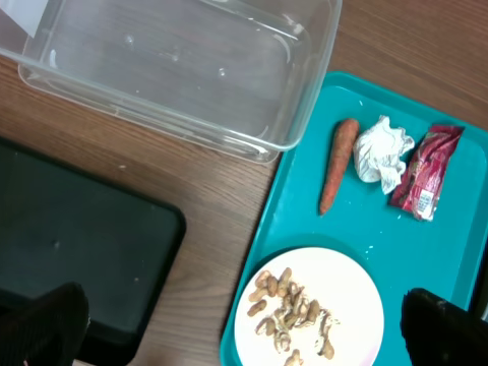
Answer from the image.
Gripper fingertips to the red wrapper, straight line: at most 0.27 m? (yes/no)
no
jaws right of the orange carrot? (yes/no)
no
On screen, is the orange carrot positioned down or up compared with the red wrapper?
up
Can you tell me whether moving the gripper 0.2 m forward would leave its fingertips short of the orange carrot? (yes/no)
yes
